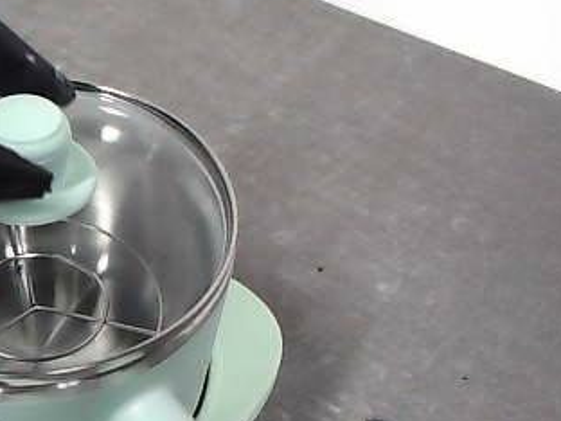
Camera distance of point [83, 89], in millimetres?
342 millimetres.

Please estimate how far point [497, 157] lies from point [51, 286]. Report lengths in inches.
14.7 inches.

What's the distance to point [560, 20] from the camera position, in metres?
0.657 metres.

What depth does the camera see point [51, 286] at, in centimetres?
33.6 centimetres.

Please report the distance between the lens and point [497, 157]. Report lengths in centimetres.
60.5 centimetres.

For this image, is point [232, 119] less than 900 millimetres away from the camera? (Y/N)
Y.

